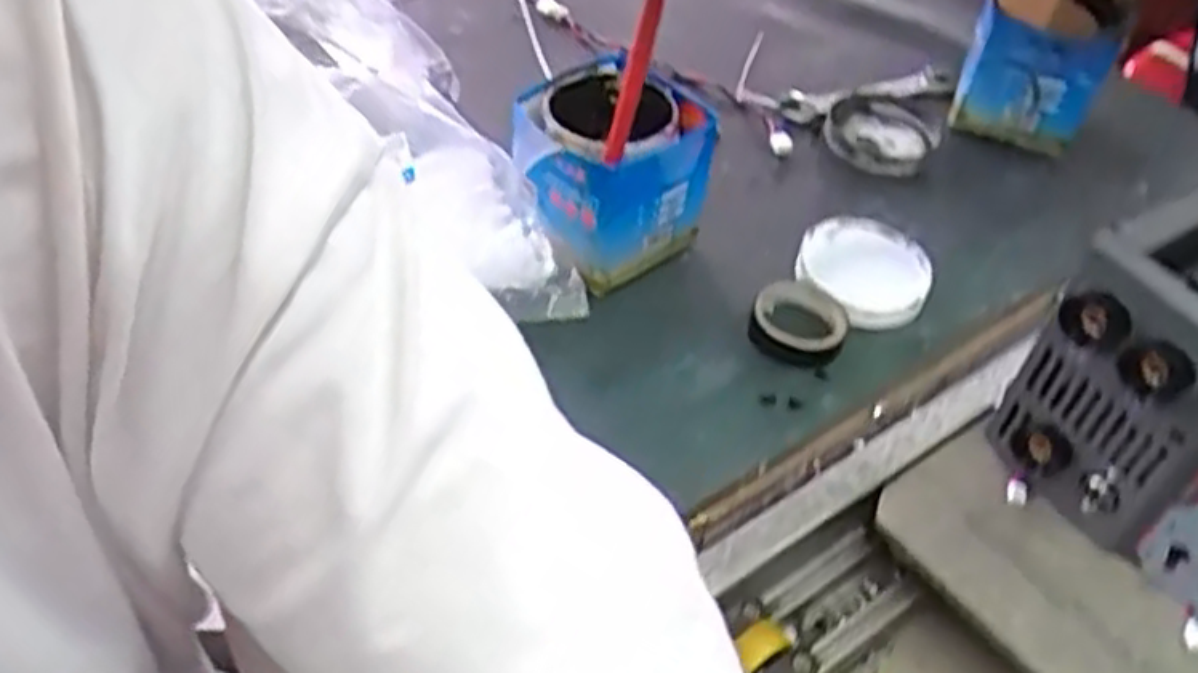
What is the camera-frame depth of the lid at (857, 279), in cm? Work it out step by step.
Opposite edges: (793, 273), (933, 273)
Real size across the line of sight ≈ 9.2 cm
Size in pixels = 933 - 793 = 140 px
Focal length ≈ 1040 px
Depth = focal length × real size / size in pixels = 1040 × 9.2 / 140 = 68.3 cm
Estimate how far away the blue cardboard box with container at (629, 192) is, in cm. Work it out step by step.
Opposite edges: (578, 64), (674, 256)
Real size across the line of sight ≈ 13.7 cm
Size in pixels = √((674 - 578)² + (256 - 64)²) = 215 px
Depth = focal length × real size / size in pixels = 1040 × 13.7 / 215 = 66.3 cm
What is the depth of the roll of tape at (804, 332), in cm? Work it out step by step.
Opposite edges: (748, 323), (849, 323)
Real size across the line of sight ≈ 6.2 cm
Size in pixels = 849 - 748 = 101 px
Depth = focal length × real size / size in pixels = 1040 × 6.2 / 101 = 63.8 cm
